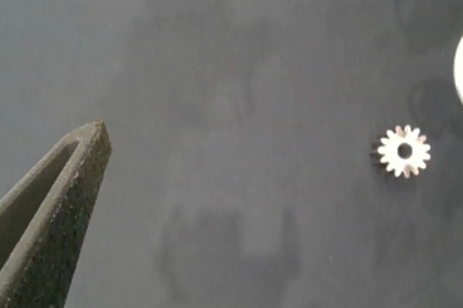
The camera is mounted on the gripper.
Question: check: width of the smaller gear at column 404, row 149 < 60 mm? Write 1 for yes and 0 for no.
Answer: 1

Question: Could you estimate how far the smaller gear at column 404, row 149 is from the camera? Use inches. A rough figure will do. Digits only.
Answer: 18

